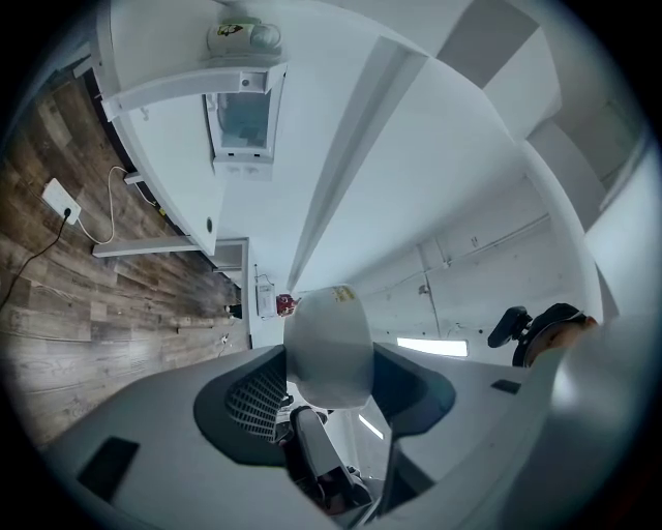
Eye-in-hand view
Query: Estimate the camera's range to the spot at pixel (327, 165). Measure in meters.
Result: 0.902 meters.
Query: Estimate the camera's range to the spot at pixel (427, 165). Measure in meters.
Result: 0.776 meters.
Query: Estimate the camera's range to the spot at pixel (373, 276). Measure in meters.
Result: 3.242 meters.
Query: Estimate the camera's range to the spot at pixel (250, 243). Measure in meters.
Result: 1.640 meters.
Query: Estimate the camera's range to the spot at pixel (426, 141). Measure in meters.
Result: 0.616 meters.
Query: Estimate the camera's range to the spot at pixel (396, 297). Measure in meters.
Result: 2.692 meters.
